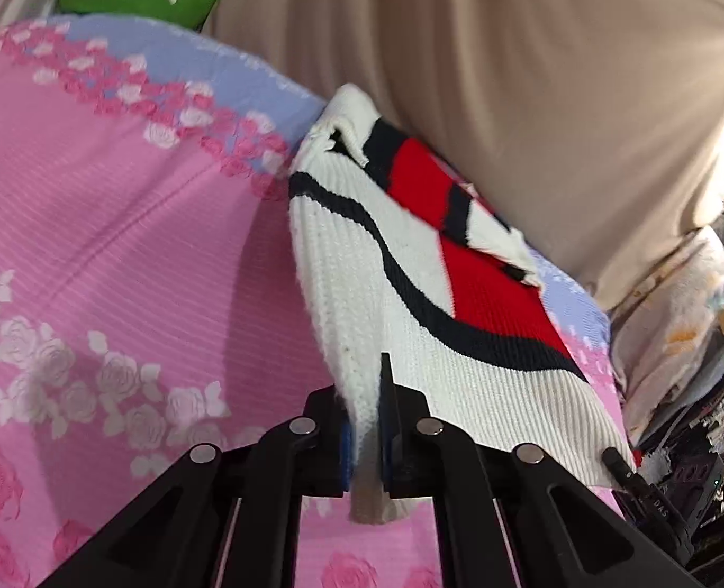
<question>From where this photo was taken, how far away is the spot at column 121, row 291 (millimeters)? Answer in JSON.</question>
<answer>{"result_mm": 153}</answer>
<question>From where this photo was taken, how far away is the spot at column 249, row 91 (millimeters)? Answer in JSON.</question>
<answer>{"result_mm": 334}</answer>
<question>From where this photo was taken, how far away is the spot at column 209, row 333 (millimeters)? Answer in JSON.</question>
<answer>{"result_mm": 179}</answer>
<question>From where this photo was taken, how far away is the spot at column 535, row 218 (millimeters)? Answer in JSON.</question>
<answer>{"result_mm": 619}</answer>
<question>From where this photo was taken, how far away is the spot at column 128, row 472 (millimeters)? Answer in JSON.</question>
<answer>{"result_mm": 107}</answer>
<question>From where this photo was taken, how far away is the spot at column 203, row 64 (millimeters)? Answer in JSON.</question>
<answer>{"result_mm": 309}</answer>
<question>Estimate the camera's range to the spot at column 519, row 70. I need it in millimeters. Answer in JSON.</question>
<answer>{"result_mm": 393}</answer>
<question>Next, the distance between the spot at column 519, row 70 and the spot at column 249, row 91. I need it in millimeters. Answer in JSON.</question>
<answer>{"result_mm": 424}</answer>
